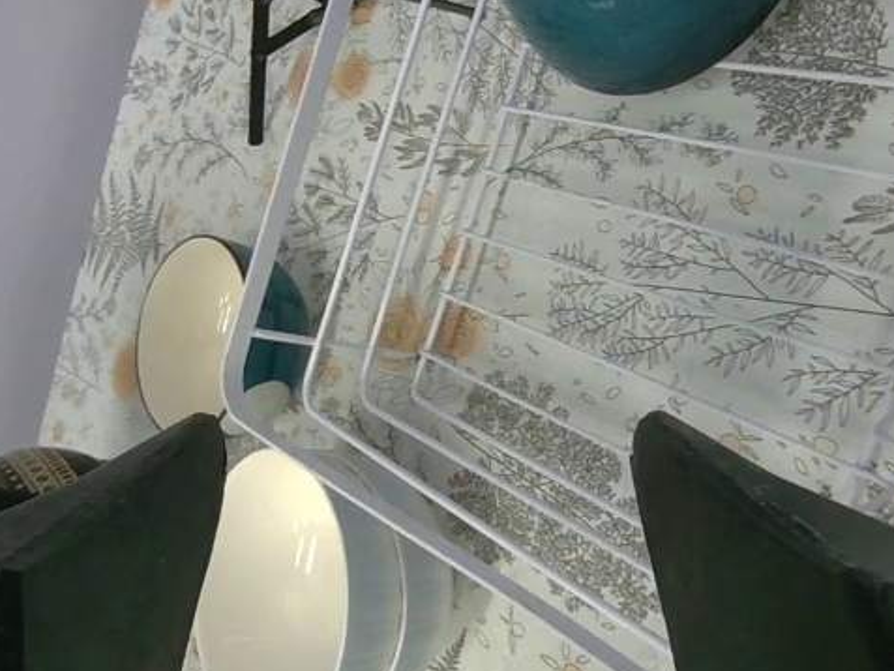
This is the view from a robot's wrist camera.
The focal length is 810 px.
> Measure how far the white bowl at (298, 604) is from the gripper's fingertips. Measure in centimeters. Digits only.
26.0
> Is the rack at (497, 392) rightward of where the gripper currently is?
Yes.
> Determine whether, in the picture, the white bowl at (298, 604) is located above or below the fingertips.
Below.
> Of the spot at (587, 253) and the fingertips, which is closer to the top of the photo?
The spot at (587, 253).
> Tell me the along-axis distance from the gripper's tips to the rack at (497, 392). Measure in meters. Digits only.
0.142
